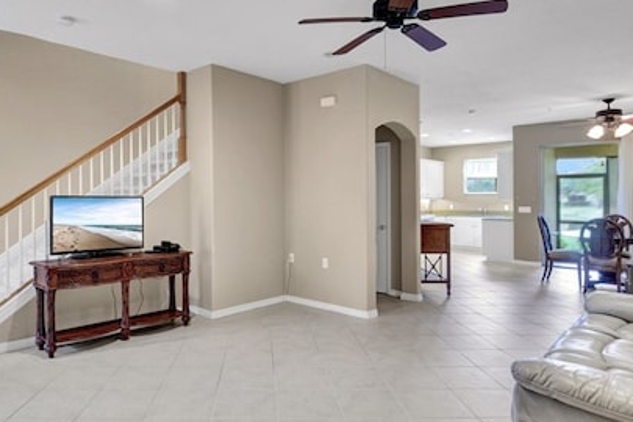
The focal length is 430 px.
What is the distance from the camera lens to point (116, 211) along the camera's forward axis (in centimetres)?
393

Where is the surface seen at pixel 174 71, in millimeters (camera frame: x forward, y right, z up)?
(4854, -1662, 1622)

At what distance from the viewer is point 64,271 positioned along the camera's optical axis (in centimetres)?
332

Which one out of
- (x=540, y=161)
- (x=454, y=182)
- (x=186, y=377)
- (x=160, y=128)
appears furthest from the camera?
(x=454, y=182)

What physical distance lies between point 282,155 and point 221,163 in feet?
3.19

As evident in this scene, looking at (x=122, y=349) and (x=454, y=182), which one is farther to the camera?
(x=454, y=182)

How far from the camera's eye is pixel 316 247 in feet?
17.0

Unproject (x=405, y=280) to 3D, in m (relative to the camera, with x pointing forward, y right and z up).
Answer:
(5.83, 1.11, -0.90)

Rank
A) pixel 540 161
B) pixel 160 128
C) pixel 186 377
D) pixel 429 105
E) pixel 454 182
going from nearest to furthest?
1. pixel 186 377
2. pixel 160 128
3. pixel 429 105
4. pixel 540 161
5. pixel 454 182

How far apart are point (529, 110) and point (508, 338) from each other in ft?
15.6

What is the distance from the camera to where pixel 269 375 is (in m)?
3.14

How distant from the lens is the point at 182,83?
493 centimetres

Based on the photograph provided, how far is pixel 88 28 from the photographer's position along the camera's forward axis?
11.4 ft

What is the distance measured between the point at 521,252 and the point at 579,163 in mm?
2200

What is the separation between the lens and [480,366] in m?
3.54

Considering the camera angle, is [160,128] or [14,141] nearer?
[14,141]

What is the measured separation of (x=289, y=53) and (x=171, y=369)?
3125 mm

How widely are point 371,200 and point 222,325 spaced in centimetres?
207

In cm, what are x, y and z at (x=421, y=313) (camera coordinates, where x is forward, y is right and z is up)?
(512, 114, -116)

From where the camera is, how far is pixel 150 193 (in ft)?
14.9

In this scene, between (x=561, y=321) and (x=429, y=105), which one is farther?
(x=429, y=105)

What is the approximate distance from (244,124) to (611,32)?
354 cm

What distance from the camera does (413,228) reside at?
18.8ft
